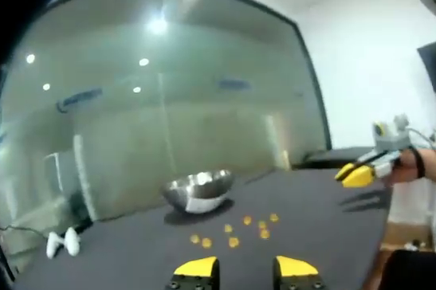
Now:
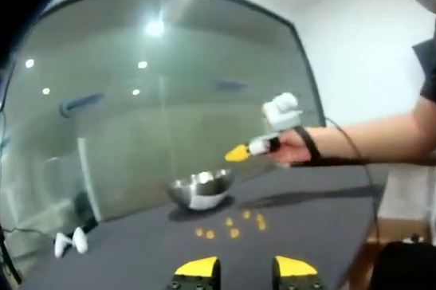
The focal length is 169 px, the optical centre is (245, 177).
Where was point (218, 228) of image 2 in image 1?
[216, 233]
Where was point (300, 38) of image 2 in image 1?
[303, 38]
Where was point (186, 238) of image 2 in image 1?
[182, 242]
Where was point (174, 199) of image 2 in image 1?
[169, 201]
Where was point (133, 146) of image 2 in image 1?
[131, 144]
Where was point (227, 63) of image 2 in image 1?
[229, 61]
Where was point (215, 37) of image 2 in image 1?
[218, 36]
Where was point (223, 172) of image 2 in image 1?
[222, 173]
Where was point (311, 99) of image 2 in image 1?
[313, 99]
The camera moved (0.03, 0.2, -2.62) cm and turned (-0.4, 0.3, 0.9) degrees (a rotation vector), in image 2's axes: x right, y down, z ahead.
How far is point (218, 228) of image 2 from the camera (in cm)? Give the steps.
Same point in image 1: (216, 233)
Lens distortion: small
With the camera's turn undone = (216, 233) rotated by (0.4, -0.3, -0.9) degrees = (216, 232)
Disparity in y = 232 - 228 = 4 px, too small to triangulate
Estimated depth: about 33.4 cm
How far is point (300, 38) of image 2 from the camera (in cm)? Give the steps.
Same point in image 1: (303, 38)
Lens distortion: too large to triangulate
Estimated depth: about 130.3 cm
